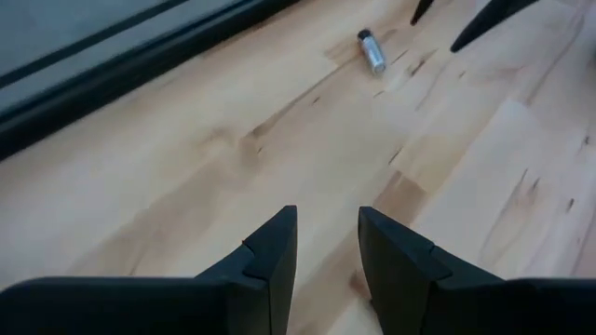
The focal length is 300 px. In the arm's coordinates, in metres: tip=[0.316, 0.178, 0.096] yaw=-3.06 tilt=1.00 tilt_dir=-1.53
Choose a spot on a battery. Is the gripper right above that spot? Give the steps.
Battery: pixel (369, 45)
Going straight down, the gripper lands at: (308, 289)
Offset right in the picture ≈ 0.056 m
Offset up in the picture ≈ 0.211 m
Picture right, in the arm's axes = (cos(yaw), sin(yaw)) = (cos(-3.06), sin(-3.06)) = (-0.997, -0.082)
Picture up, in the arm's axes = (-sin(yaw), cos(yaw)) = (0.082, -0.997)
Move = offset right * picture right + offset up * picture up = 0.056 * (-0.997, -0.082) + 0.211 * (0.082, -0.997) = (-0.039, -0.215) m
New position = tip + move = (0.316, 0.178) + (-0.039, -0.215) = (0.277, -0.037) m
Length of the move = sqrt((-0.039)^2 + (-0.215)^2) = 0.219 m
Lined up (within 0.02 m)? 0.219 >= 0.02, so no
